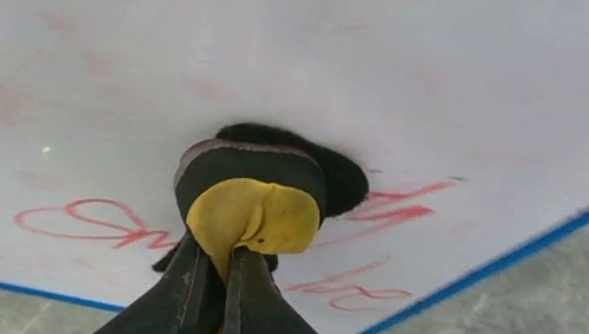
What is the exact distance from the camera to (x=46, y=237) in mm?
188

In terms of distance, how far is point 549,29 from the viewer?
10.3 cm

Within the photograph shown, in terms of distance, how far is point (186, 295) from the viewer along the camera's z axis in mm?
101

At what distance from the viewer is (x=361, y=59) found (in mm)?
113

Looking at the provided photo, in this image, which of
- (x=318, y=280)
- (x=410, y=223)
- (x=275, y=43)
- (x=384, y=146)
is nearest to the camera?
(x=275, y=43)

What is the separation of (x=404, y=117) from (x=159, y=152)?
2.31 inches

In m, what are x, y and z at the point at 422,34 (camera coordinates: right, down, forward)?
(0.022, -0.023, 0.107)

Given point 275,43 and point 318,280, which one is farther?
point 318,280

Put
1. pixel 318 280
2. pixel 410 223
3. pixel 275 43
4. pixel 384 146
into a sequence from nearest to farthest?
1. pixel 275 43
2. pixel 384 146
3. pixel 410 223
4. pixel 318 280

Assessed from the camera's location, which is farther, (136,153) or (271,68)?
(136,153)

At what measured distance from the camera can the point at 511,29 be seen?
0.104 meters

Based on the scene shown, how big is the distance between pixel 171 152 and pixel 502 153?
0.074m

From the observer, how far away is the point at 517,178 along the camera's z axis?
137 millimetres

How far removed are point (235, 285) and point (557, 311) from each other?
254 millimetres

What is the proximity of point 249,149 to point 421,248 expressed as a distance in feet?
0.215

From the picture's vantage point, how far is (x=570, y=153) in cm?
12.9

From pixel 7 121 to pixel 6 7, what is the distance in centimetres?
3.8

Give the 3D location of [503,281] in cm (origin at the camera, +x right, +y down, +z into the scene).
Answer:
(10.0, 5.6, 29.9)

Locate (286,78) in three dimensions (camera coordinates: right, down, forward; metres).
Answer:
(-0.002, -0.017, 0.119)

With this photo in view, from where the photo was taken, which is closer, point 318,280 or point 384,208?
point 384,208

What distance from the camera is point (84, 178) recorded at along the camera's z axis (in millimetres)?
156

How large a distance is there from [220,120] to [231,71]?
0.053 feet

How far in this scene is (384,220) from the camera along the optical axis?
0.159 m
